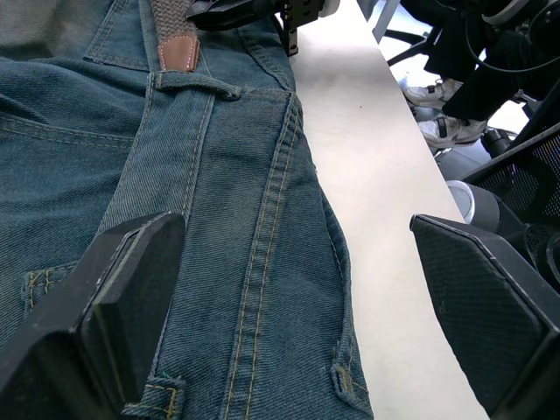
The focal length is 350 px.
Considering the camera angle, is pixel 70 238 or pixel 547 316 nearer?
pixel 547 316

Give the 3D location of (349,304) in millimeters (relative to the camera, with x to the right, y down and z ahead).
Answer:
(30, 41, 150)

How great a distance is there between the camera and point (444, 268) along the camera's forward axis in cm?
8.4

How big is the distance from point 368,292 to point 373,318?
0.044 ft

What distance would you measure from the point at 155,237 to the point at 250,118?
0.461 feet

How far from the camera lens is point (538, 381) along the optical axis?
58 millimetres

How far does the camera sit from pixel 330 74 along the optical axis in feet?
0.932

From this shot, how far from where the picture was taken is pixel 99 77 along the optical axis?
0.683ft

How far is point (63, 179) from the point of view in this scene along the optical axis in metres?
0.164

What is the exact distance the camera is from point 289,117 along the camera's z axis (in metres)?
0.206

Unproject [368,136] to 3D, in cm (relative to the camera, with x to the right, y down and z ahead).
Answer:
(6.4, -5.3, 24.6)

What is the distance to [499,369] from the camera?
0.065 m

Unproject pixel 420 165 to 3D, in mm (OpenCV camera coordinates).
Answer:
(97, -31, 236)

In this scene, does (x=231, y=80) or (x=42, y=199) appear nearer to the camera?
(x=42, y=199)

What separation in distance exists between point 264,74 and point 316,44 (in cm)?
9.8

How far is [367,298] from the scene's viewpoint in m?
0.171

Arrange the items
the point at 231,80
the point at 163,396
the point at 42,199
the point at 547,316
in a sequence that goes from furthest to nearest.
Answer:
the point at 231,80 → the point at 42,199 → the point at 163,396 → the point at 547,316

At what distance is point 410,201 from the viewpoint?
0.213 meters

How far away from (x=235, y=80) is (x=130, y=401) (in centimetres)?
20.5

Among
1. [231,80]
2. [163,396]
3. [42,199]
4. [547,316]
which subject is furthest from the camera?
[231,80]

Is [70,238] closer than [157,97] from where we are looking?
Yes

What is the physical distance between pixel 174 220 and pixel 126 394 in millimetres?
41

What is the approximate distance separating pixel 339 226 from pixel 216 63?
0.146 meters
